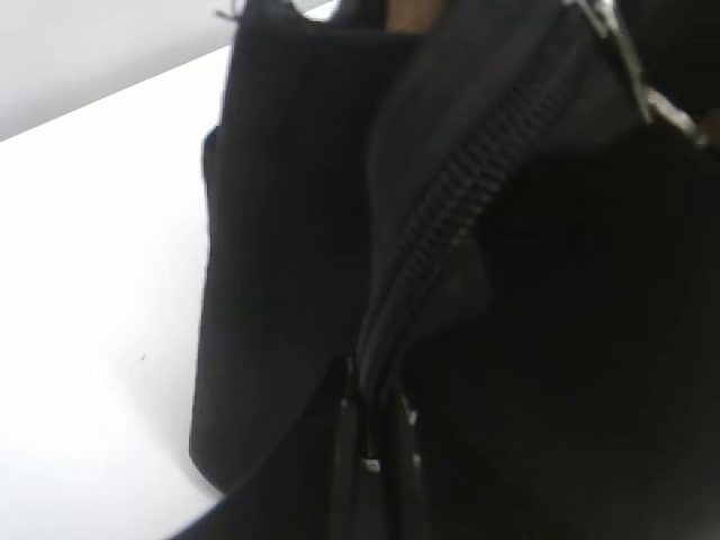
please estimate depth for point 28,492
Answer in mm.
About 182 millimetres.
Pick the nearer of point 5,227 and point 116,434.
Point 116,434.
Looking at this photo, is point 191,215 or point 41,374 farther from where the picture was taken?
Point 191,215.
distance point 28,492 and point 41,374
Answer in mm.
About 44 millimetres.
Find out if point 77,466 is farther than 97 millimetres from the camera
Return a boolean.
True
